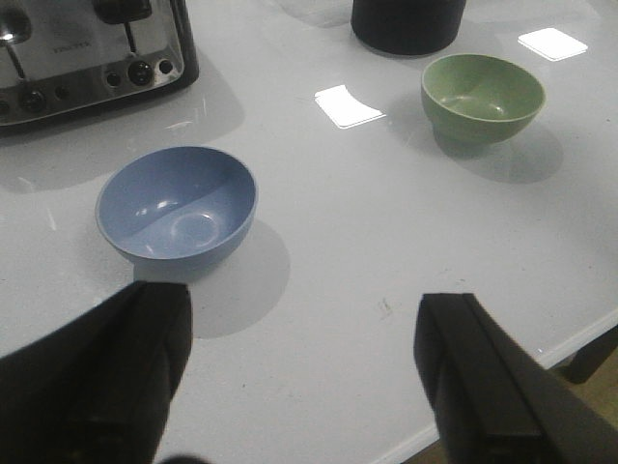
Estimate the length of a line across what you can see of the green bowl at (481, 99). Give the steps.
Actual span ≈ 12.7 cm
Opposite edges: (422, 99), (545, 99)
Apparent span = 545 − 422 = 123 px
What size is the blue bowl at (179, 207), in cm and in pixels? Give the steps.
Actual span ≈ 12.8 cm
Opposite edges: (97, 207), (255, 207)
Apparent span = 255 − 97 = 158 px
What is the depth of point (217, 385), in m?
0.346
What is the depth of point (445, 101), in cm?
58.4
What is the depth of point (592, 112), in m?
0.582
